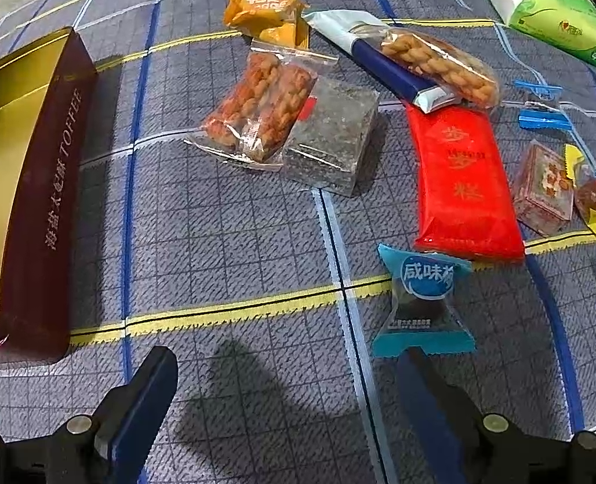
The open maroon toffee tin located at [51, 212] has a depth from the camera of 15 cm.
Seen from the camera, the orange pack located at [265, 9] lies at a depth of 22 cm.
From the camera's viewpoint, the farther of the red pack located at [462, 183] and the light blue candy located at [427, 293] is the red pack.
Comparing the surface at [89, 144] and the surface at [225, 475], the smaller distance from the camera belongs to the surface at [225, 475].
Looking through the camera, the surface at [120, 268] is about 16 cm away.
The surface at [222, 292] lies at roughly 16 cm from the camera.
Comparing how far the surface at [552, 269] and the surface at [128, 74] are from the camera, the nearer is the surface at [552, 269].
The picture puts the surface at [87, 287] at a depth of 16 cm.
